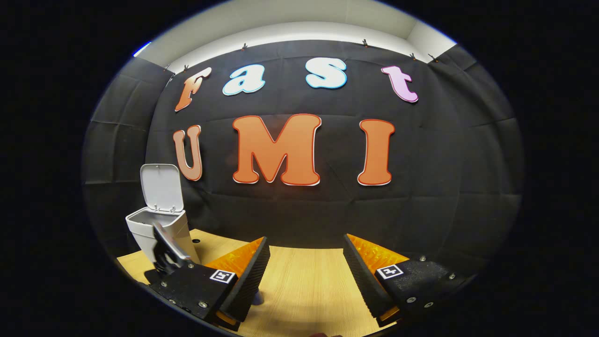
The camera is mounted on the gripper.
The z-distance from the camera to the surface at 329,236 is 61.7 centimetres.
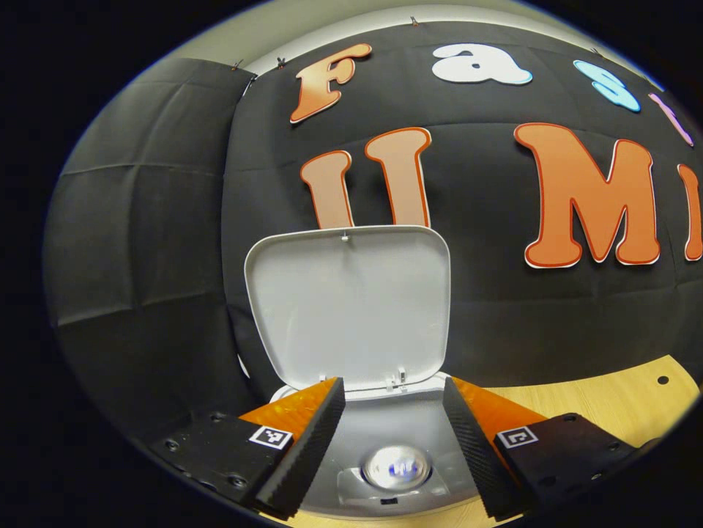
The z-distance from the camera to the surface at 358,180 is 50.6 centimetres.
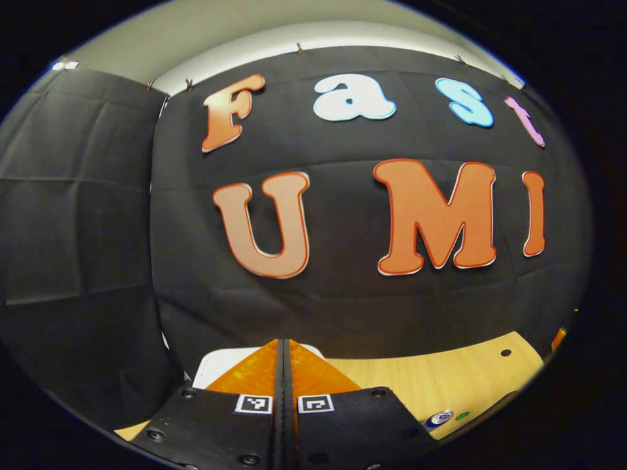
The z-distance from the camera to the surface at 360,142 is 53.1 centimetres.
